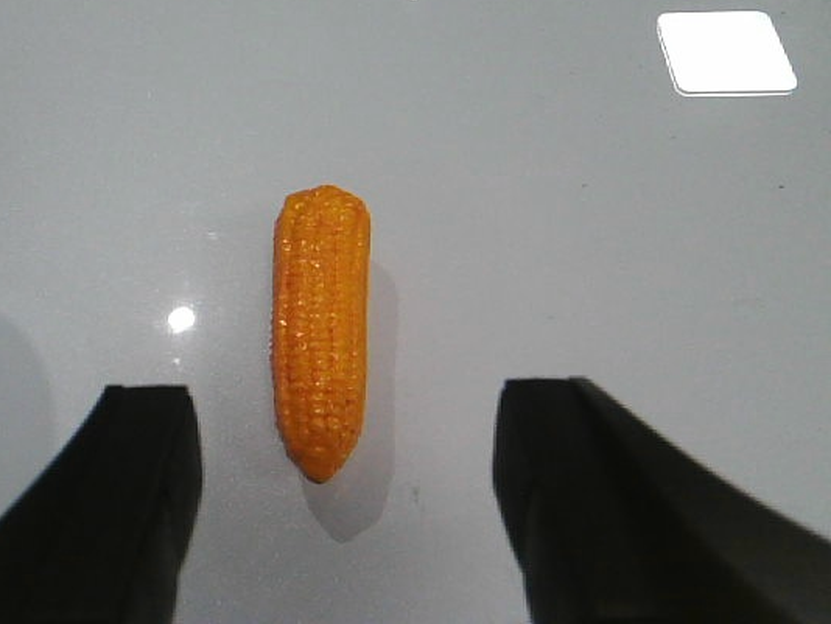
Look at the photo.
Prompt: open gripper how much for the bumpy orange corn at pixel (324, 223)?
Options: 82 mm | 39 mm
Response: 39 mm

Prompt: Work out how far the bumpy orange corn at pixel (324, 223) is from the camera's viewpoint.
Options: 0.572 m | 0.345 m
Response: 0.345 m

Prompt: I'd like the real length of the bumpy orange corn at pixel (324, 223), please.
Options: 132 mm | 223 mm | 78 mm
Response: 132 mm

